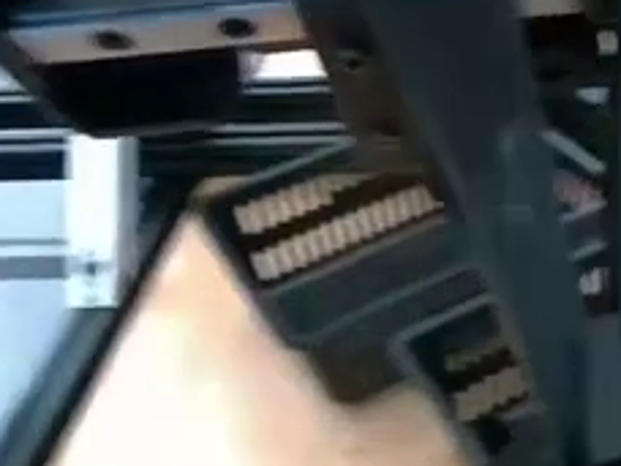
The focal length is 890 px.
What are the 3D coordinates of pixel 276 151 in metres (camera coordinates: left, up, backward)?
(0.016, 0.044, -0.512)

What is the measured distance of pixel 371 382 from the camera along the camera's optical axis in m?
0.35

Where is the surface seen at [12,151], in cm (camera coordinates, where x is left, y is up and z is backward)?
(16.1, 4.4, -55.6)

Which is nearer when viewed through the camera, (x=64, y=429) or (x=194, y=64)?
(x=194, y=64)

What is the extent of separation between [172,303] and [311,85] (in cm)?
17.3

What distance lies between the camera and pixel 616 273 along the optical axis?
113mm

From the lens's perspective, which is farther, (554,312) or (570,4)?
(570,4)

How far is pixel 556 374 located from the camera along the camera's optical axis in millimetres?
110

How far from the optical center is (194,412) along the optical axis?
38.2 centimetres

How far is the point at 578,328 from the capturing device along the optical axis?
111mm

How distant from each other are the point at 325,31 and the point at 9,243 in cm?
201.5

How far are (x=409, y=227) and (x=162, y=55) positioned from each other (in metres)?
0.27

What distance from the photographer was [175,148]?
20.36 inches

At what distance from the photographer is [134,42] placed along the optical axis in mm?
157

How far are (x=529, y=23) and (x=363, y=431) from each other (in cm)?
23.3

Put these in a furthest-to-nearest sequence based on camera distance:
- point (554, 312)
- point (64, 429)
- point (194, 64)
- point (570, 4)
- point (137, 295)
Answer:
1. point (137, 295)
2. point (64, 429)
3. point (194, 64)
4. point (570, 4)
5. point (554, 312)

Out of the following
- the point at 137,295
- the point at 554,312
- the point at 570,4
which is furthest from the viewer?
the point at 137,295

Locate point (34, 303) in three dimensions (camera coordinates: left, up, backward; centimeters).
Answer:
(51.3, -14.2, -186.9)

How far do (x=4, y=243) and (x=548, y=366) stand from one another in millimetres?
2048

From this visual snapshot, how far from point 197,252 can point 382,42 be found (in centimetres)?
35.7

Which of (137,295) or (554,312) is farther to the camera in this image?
(137,295)

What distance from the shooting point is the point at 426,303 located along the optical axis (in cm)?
33.0

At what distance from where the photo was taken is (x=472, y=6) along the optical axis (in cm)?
11.9
